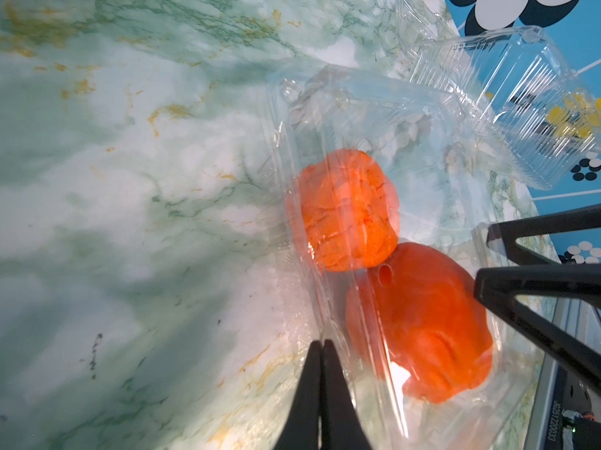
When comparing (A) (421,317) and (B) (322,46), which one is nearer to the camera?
(A) (421,317)

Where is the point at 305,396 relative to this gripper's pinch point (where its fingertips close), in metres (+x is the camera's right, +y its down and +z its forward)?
(-0.005, -0.002, -0.028)

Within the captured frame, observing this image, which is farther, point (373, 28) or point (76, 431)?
point (373, 28)

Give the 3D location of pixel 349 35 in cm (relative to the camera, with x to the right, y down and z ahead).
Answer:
(4.9, -17.7, 23.9)

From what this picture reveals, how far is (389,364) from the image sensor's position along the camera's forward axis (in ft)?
0.401

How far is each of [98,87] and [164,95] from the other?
0.091 ft

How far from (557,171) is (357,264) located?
522mm

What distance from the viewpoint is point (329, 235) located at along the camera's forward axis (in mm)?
131

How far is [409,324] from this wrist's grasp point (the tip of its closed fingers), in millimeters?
48

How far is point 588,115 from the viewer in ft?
1.200

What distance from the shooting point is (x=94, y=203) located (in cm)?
11.8

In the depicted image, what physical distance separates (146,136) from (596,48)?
0.611 metres

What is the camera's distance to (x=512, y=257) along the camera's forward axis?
153 millimetres

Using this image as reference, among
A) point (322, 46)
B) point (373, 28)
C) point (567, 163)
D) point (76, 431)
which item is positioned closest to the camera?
point (76, 431)

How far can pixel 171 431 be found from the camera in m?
0.116

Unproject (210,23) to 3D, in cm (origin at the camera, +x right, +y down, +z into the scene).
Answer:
(-5.9, -12.4, 16.4)

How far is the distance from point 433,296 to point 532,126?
49.2 centimetres

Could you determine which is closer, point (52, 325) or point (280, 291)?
point (52, 325)

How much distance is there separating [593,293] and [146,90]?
213 millimetres

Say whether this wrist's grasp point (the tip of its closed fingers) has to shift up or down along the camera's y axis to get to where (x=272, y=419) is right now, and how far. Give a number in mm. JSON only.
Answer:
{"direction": "down", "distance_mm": 49}

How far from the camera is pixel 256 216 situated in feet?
0.506

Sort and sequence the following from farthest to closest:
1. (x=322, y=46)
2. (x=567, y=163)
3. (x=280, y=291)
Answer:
(x=567, y=163), (x=322, y=46), (x=280, y=291)

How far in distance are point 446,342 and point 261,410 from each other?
3.78 inches

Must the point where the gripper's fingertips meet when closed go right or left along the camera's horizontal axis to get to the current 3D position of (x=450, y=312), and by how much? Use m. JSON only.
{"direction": "right", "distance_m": 0.064}

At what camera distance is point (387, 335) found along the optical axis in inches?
4.85

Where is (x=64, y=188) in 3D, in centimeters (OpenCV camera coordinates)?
(-10.0, -1.5, 11.4)

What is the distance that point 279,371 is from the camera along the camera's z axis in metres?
0.143
